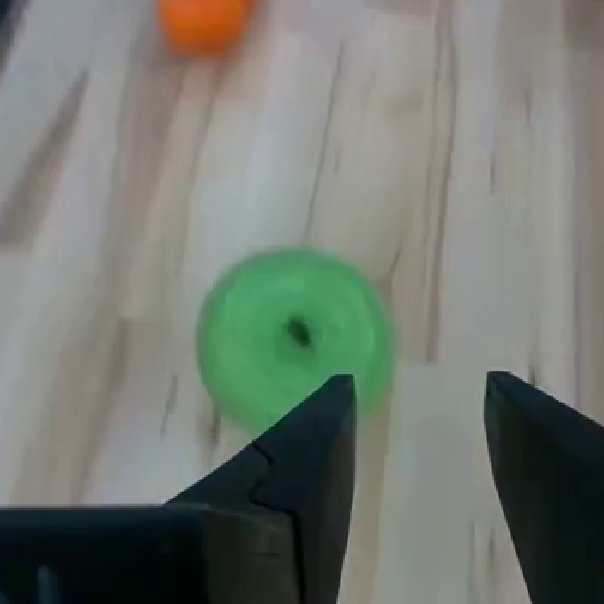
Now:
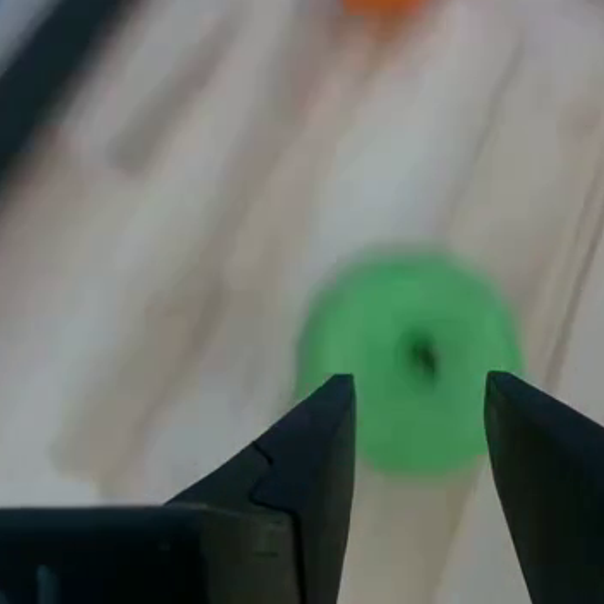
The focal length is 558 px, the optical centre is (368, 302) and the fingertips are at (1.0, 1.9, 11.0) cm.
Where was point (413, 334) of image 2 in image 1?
[294, 322]
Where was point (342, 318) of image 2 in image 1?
[231, 320]
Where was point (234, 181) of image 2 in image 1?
[113, 226]
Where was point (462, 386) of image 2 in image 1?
[340, 362]
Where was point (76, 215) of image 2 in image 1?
out of view
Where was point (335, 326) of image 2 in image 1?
[225, 328]
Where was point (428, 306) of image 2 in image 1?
[306, 297]
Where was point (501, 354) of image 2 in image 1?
[377, 330]
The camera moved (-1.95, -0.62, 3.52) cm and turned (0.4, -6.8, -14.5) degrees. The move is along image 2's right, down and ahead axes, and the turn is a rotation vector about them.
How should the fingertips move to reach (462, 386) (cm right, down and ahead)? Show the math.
Same point in image 1: (340, 362)
Lens distortion: small
Without the rotation = (340, 362) rotated by (-0.4, 6.8, 14.5) degrees = (391, 365)
Parallax in x = 391 - 462 = -71 px
Pixels from centre = 391 - 368 = 23 px
Depth = (focal length * move right - pixels from centre * move ahead) / parallax = (558 * (-1.95) - 23 * 3.52) / (-71) = (-1088.1 - 80.96) / (-71) = -1169.06 / (-71) = 16.5 cm
Right of the camera = (x - centre x) * depth / focal length = (462 - 368) * 16.5 / 558 = 2.8 cm
Down from the camera = (y - centre y) * depth / focal length = (386 - 302) * 16.5 / 558 = 2.5 cm
From the fingertips = (right, down, depth) - fingertips = (2.8, 2.5, 16.5) - (1.0, 1.9, 11.0) = (1.8, 0.6, 5.5) cm
Would the fingertips close on that exact spot? no
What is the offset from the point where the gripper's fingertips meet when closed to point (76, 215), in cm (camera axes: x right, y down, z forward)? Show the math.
Same point in image 1: out of view, so can't triangulate
Depth by eye ≈ 23.6 cm
Right of the camera ≈ -12.5 cm
Down from the camera ≈ -3.7 cm
From the fingertips = (right, down, depth) - fingertips = (-12.5, -3.7, 23.6) - (1.0, 1.9, 11.0) = (-13.5, -5.6, 12.6) cm
Would the fingertips close on that exact spot? no
